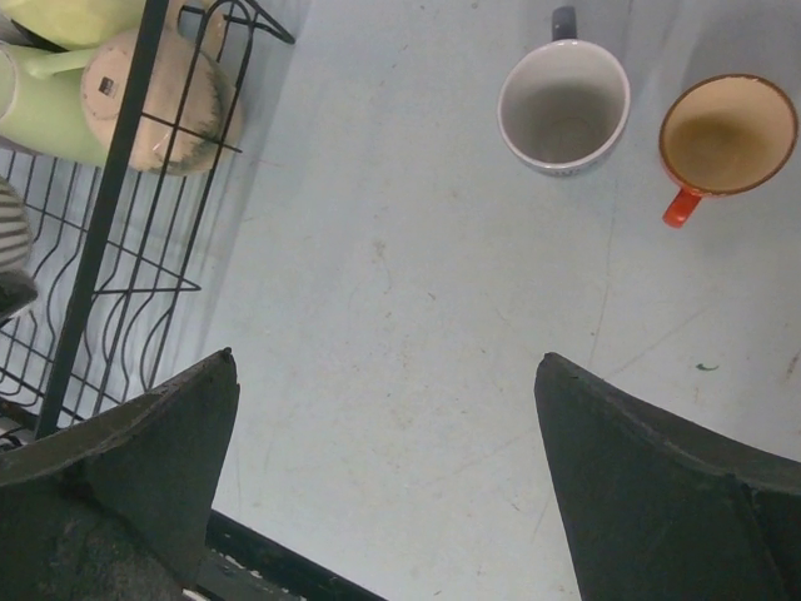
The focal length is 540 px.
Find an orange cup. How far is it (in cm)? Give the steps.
Position in the image: (731, 122)
Edges: (689, 89), (743, 191)
Size in pixels = √((743 − 689)² + (191 − 89)²) = 115 px
True size ≈ 6.4 cm
Distance = focal length × true size ÷ size in pixels = 540 × 6.4 ÷ 115 = 30.1 cm
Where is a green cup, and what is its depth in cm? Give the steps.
Position in the image: (23, 80)
Edges: (34, 149), (41, 50)
Size in pixels = √((41 − 34)² + (149 − 50)²) = 99 px
True size ≈ 7.2 cm
Distance = focal length × true size ÷ size in pixels = 540 × 7.2 ÷ 99 = 39.3 cm
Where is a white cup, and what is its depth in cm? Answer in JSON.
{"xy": [565, 90], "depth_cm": 32.1}
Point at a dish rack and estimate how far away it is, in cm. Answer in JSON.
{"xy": [145, 253], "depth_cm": 50.0}
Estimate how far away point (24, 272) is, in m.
0.416
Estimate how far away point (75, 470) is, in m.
0.073
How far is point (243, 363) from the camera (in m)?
0.467
